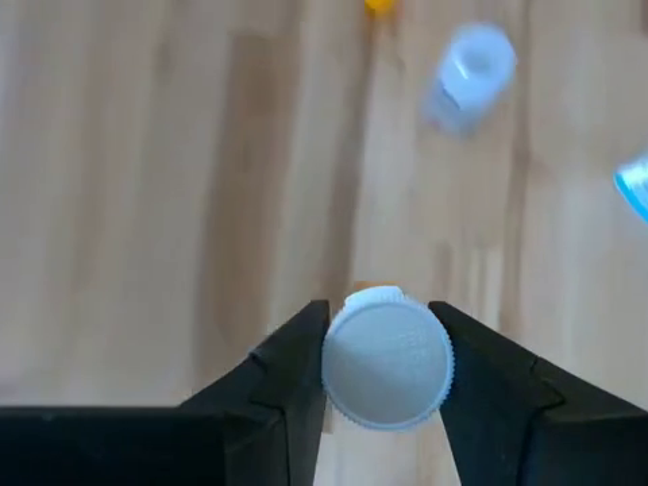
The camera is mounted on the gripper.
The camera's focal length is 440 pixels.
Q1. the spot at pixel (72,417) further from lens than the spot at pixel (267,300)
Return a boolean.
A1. false

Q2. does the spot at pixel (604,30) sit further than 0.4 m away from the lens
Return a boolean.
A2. false

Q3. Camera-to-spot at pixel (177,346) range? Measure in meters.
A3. approx. 0.250 m

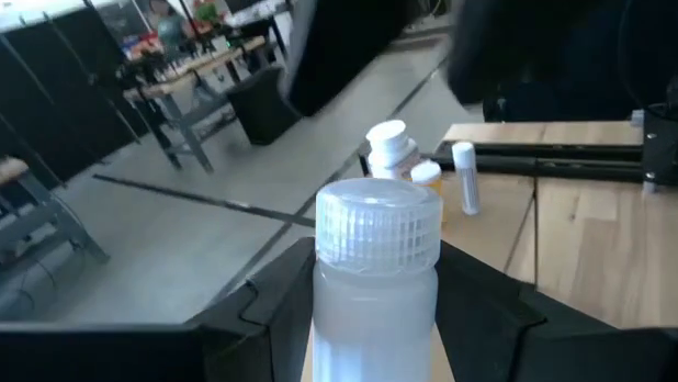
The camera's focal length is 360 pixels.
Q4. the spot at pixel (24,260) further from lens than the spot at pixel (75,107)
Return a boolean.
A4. false

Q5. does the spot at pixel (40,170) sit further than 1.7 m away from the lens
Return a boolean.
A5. true

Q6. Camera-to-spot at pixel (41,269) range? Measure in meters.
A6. approx. 2.816 m

